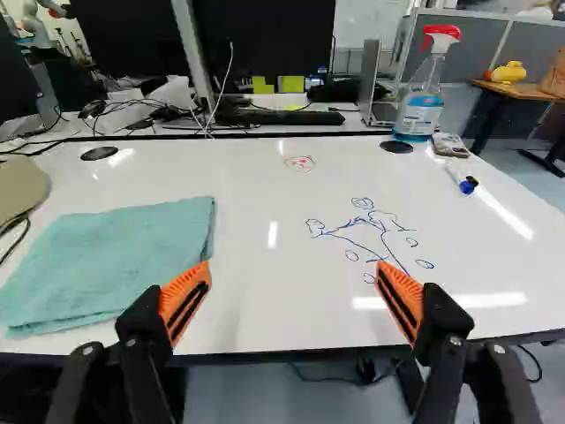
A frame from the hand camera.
* **lens-to-pixel (226, 111) distance:** 29 inches
* **pixel (226, 111) distance from pixel (254, 372):** 36 inches
* **depth to pixel (514, 284):** 10 inches
* **lens-to-pixel (287, 354) distance:** 8 inches
* **measured distance pixel (64, 376) to pixel (158, 221):** 11 inches
* **pixel (64, 376) distance from lens:** 3 inches
* **distance from camera to pixel (254, 372):** 28 inches
